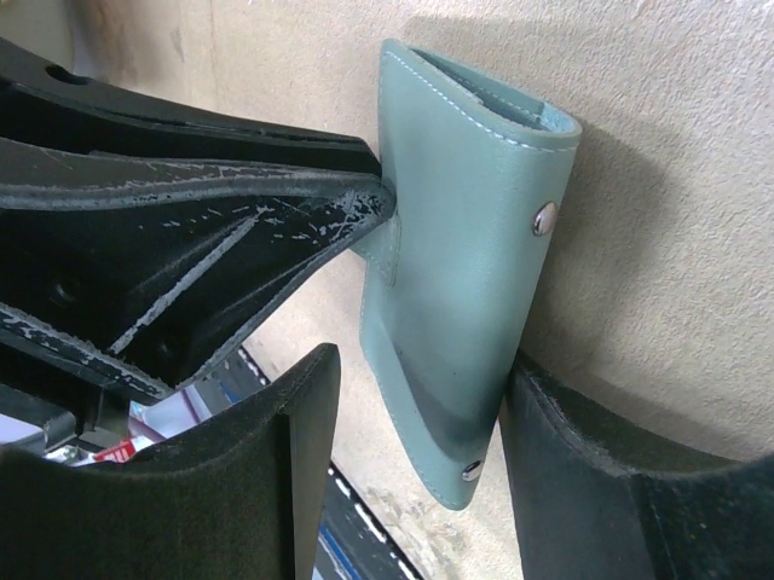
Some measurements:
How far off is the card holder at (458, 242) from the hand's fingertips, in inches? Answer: 1.9
